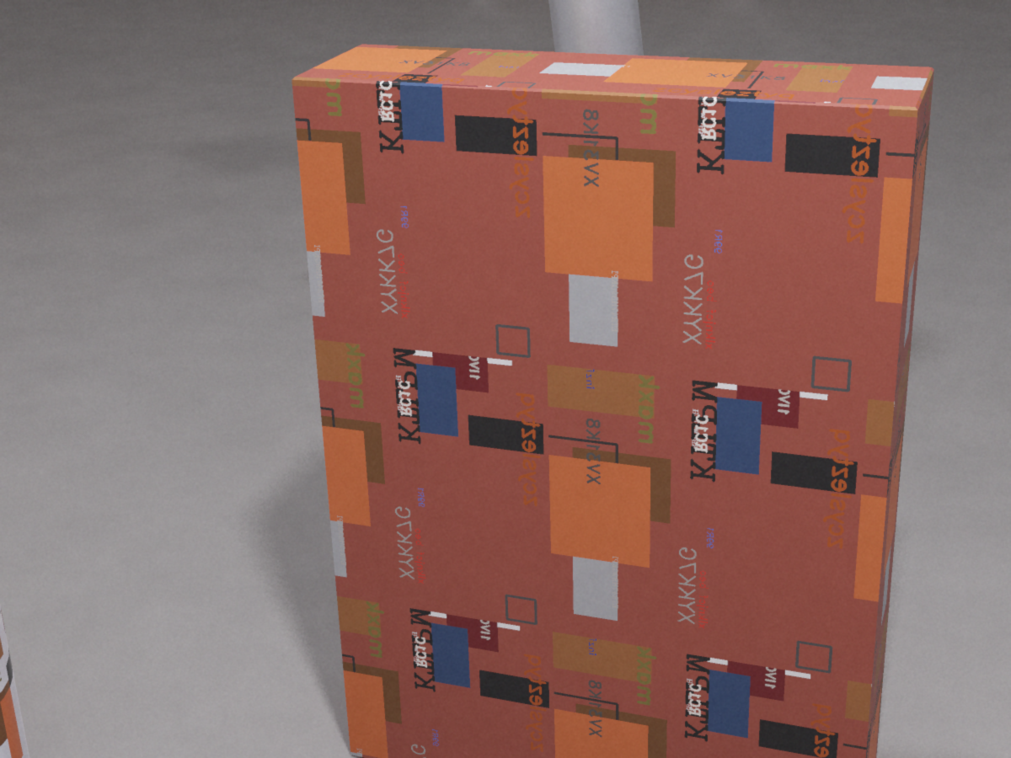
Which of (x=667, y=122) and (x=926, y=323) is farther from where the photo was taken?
(x=926, y=323)

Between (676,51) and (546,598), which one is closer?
(546,598)

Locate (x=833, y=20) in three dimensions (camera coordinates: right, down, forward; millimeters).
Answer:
(432, -472, 1998)

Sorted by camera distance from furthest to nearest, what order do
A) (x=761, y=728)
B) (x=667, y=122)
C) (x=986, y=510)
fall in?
(x=986, y=510), (x=761, y=728), (x=667, y=122)

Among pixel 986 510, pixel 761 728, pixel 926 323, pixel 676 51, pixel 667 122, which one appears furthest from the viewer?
pixel 676 51

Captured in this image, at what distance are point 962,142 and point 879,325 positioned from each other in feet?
3.389

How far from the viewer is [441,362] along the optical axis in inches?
20.68

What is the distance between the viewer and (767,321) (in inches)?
18.88

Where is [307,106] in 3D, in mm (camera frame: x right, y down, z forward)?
(-66, -91, 503)

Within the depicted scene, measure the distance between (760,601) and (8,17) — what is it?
1.969m

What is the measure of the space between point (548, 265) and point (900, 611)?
29.8 centimetres

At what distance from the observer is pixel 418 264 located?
513 mm

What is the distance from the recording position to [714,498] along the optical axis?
51.1cm

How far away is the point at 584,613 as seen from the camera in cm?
54.7

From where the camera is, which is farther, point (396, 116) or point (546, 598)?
point (546, 598)

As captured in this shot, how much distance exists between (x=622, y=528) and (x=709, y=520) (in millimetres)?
32

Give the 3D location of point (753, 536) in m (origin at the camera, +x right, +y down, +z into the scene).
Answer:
(0.084, 0.053, 0.511)

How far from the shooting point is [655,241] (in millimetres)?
482

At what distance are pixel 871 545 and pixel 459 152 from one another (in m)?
0.186

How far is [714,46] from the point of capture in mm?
1868

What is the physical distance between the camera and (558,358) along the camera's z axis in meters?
0.509

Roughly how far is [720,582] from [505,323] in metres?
0.116

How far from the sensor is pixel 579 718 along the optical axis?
1.858 ft
